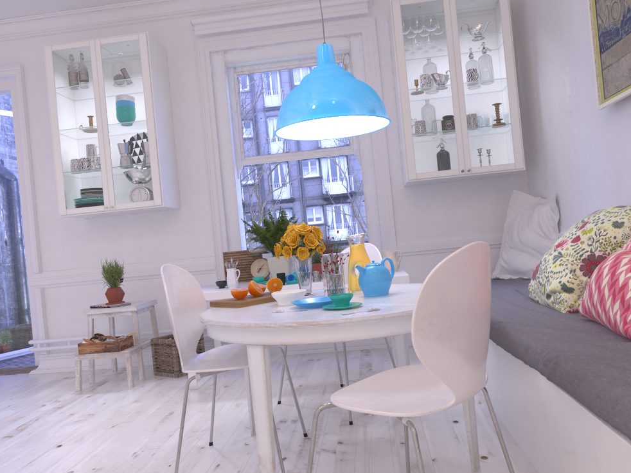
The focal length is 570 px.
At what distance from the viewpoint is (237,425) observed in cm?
283

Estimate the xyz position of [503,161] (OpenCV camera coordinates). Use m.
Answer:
(1.32, -0.53, 4.00)

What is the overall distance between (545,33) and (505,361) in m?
2.36

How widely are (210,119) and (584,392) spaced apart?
3750 mm

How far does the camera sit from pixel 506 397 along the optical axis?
7.86ft

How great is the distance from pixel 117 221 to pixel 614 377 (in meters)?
4.05

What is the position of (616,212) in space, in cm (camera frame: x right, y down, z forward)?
(127, -10, 242)

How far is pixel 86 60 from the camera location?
4.27 m

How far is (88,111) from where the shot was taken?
4272 mm

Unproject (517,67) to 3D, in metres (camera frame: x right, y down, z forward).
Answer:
(1.55, -1.30, 4.37)

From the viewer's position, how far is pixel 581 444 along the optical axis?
5.02ft

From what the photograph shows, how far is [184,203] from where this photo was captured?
4.61 metres

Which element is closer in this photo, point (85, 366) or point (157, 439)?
point (157, 439)

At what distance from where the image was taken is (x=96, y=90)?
4267 mm

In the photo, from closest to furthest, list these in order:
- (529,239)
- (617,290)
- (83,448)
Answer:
(617,290) → (83,448) → (529,239)

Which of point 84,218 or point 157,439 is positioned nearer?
point 157,439

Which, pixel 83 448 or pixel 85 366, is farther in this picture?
pixel 85 366

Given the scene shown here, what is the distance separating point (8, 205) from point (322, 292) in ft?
13.8

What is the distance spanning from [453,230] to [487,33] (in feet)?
4.75

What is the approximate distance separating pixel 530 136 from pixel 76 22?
3724 mm

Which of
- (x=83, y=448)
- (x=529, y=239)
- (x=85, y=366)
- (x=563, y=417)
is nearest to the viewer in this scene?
(x=563, y=417)

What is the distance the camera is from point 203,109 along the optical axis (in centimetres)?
459

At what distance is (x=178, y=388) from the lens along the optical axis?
371 centimetres
